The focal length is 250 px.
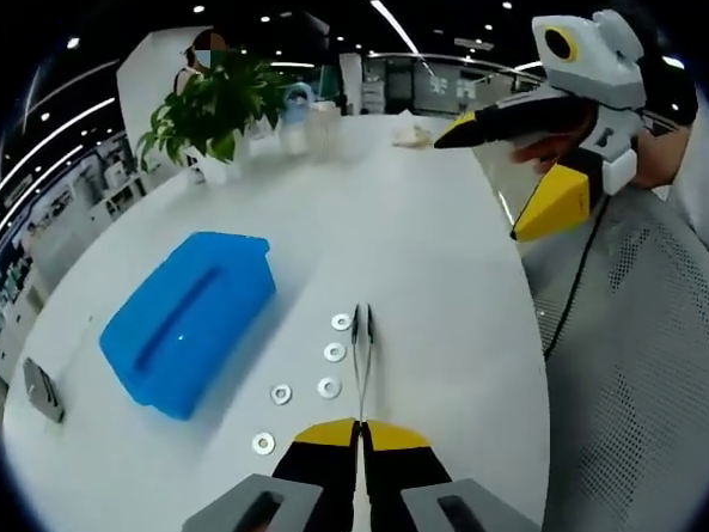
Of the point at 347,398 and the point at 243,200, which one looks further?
the point at 243,200

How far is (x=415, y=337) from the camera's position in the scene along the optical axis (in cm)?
19.0

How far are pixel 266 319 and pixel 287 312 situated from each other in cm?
2.1

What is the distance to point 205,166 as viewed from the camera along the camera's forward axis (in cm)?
53.3

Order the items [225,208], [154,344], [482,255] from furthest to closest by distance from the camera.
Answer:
[225,208] > [482,255] > [154,344]

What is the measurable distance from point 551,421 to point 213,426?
25.3cm

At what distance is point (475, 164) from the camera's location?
0.531 metres

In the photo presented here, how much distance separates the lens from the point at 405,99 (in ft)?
15.481

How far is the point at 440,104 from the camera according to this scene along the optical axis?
14.796 feet

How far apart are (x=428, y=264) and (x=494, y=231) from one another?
127 millimetres

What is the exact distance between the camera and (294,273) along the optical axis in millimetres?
261

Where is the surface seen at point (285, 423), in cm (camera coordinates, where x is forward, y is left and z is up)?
(14.2, 4.8, -10.5)

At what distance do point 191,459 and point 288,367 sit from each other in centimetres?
11.3

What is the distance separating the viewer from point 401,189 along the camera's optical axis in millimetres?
409

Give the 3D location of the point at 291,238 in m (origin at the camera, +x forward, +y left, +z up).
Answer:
(0.314, 0.080, 0.036)

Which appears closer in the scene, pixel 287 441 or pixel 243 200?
pixel 287 441

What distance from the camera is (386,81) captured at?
178.71 inches

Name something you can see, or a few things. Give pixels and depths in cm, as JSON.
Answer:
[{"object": "tweezers", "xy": [371, 325], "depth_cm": 20.1}]
